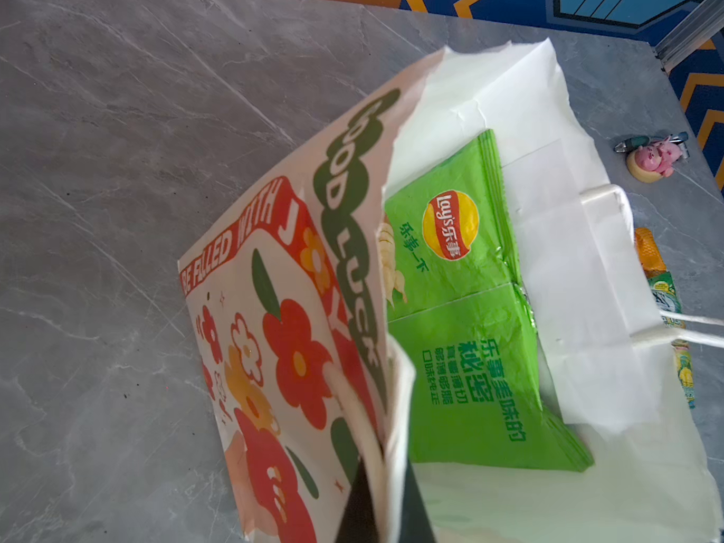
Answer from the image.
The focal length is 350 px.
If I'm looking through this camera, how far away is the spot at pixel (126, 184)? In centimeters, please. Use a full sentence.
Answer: Relative to the camera, the spot at pixel (126, 184) sits at a depth of 36.3 centimetres.
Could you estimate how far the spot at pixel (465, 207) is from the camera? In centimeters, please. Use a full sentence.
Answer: From the lens, the spot at pixel (465, 207) is about 20.1 centimetres away.
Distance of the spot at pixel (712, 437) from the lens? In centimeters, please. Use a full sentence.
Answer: From the viewpoint of this photo, the spot at pixel (712, 437) is 42.9 centimetres away.
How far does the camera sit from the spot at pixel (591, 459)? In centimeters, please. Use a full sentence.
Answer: Seen from the camera, the spot at pixel (591, 459) lies at a depth of 17.1 centimetres.
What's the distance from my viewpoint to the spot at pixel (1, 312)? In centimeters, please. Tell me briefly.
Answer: The spot at pixel (1, 312) sits 31.3 centimetres from the camera.
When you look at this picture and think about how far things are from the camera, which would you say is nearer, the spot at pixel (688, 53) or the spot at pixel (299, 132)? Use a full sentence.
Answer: Between the spot at pixel (299, 132) and the spot at pixel (688, 53), the nearer to the camera turns out to be the spot at pixel (299, 132).
